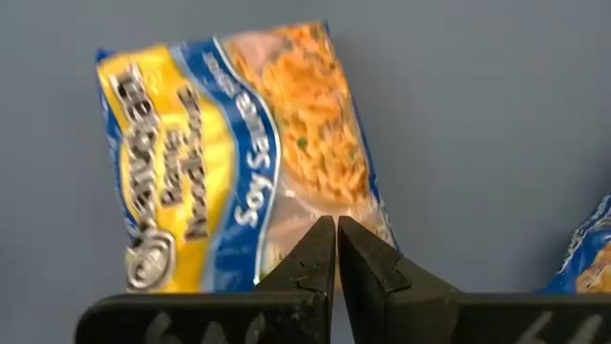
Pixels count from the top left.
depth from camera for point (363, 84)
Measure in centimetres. 16.6 centimetres.
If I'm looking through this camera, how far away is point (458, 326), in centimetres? 3.6 centimetres.
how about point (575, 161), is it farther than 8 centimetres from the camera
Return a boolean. True
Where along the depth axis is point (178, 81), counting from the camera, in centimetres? 12.7 centimetres.
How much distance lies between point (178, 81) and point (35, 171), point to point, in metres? 0.086 metres.
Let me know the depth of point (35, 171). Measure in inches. 5.7 inches.
